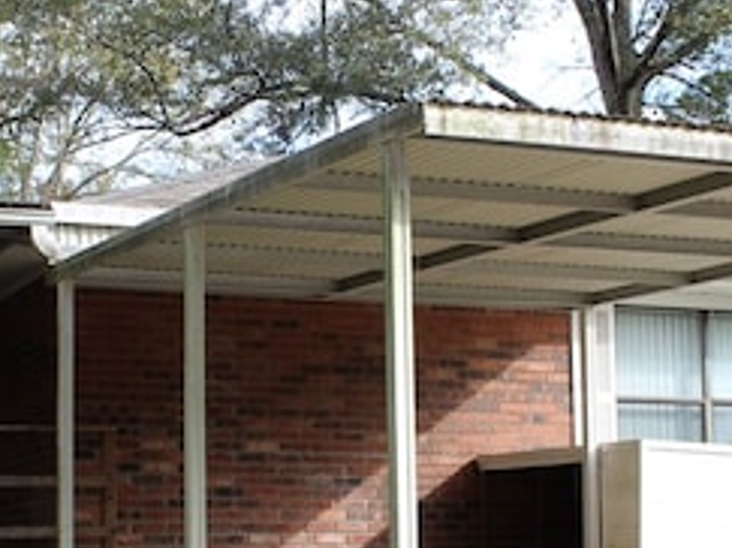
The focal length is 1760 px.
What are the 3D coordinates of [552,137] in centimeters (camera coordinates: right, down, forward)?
(77, -56, 732)

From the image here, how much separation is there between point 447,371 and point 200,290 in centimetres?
470

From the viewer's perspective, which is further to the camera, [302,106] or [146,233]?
[302,106]

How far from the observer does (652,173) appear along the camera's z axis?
8347mm

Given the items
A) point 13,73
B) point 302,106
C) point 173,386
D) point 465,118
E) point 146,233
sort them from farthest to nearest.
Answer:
1. point 13,73
2. point 302,106
3. point 173,386
4. point 146,233
5. point 465,118

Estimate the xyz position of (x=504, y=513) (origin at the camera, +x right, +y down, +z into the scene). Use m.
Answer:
(1.12, 1.94, 14.20)

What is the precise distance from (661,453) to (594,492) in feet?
2.43

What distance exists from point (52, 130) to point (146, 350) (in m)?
23.9

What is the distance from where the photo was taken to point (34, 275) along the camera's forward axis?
42.4ft

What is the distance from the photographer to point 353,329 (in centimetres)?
1368

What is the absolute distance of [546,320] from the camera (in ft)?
47.4

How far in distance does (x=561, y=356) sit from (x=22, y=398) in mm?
4366

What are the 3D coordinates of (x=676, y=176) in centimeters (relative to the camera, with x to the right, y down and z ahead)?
(148, -46, 844)

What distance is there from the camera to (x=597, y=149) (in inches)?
292

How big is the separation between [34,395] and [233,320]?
158 centimetres

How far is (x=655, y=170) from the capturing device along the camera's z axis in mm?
8238

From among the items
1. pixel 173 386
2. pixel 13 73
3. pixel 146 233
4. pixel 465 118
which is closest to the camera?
pixel 465 118

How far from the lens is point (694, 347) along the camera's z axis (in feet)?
48.8

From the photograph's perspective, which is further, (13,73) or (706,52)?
(13,73)

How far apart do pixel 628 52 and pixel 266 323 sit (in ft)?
52.5

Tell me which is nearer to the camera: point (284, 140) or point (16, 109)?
point (284, 140)

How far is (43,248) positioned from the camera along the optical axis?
11144 mm

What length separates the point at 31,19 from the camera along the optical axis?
94.9 ft
